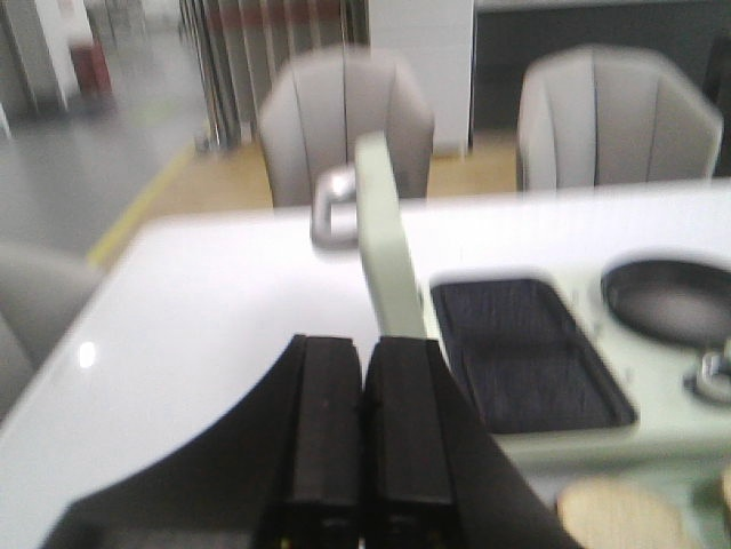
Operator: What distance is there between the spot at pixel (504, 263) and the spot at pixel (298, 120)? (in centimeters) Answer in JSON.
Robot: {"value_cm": 96.6}
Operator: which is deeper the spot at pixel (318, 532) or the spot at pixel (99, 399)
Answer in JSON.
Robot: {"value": "spot at pixel (99, 399)"}
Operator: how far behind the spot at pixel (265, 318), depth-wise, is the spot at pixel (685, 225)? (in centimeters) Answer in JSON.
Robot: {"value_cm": 15.3}
